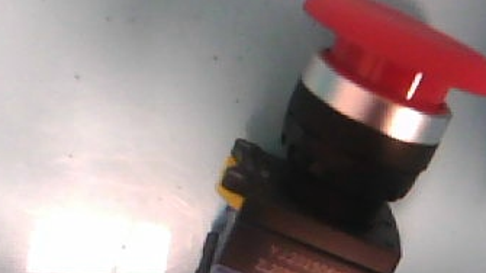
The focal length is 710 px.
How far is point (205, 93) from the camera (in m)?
0.160
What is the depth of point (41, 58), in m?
0.156
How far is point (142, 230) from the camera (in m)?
0.164
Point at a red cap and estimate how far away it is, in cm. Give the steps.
Location: (385, 50)
Edges: (304, 7), (455, 88)
Size in the image = √((455 - 304)² + (88 - 7)²) = 171 px
Physical size ≈ 3.1 cm
Depth = focal length × physical size / size in the image = 710 × 3.1 / 171 = 12.9 cm
